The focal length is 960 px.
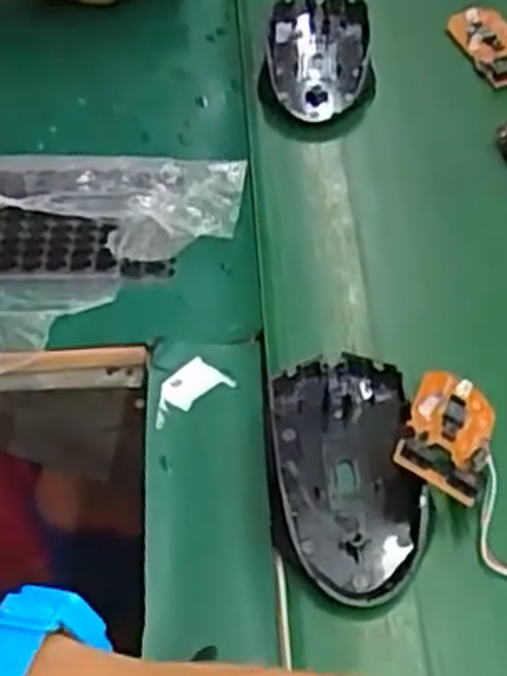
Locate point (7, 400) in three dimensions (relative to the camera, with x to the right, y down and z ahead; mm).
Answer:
(-135, 35, 522)

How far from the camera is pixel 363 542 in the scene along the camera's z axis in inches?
15.18

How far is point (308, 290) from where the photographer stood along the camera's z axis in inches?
18.27

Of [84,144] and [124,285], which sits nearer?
[124,285]

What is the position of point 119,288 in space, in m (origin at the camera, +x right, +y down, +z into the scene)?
(-0.065, -0.024, 0.463)

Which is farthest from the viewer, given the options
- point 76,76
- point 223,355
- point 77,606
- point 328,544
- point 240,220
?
point 76,76

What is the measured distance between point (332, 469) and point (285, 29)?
1.014 feet

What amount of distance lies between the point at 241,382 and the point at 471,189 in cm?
26.8

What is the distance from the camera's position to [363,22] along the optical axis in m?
0.598

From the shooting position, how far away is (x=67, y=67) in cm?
58.3

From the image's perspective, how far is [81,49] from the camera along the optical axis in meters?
0.584

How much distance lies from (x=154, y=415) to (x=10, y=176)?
0.165 metres

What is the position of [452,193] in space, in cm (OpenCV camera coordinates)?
(13.1, -9.5, 64.0)

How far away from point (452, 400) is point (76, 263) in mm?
191

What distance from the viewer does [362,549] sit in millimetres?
383

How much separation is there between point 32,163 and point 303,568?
265 millimetres

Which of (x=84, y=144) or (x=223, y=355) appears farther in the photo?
(x=84, y=144)

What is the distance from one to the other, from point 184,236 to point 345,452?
5.34 inches

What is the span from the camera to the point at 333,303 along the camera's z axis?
17.99 inches

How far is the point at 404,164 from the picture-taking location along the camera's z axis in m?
0.671

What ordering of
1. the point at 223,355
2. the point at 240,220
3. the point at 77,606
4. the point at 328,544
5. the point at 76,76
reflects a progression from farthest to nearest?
1. the point at 76,76
2. the point at 240,220
3. the point at 223,355
4. the point at 328,544
5. the point at 77,606

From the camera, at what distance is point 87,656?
324mm

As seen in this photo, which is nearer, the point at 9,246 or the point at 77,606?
the point at 77,606
